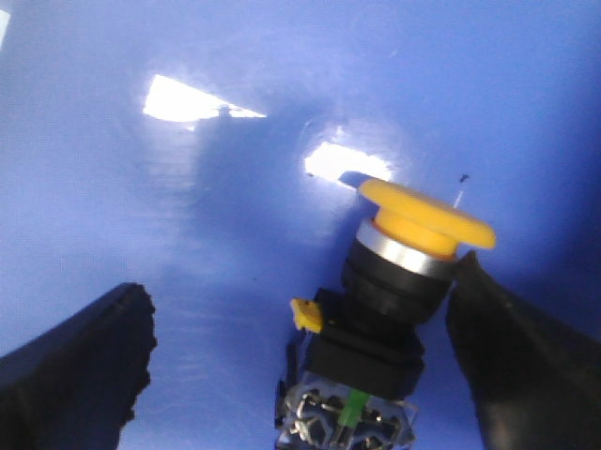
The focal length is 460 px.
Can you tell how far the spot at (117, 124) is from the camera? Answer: 13.3 cm
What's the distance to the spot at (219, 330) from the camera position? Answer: 14.3 cm
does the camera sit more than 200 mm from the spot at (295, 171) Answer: nope
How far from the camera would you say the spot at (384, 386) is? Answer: 11.8 cm
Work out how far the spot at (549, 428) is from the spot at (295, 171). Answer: 8.8 cm
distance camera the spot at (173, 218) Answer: 13.8 cm
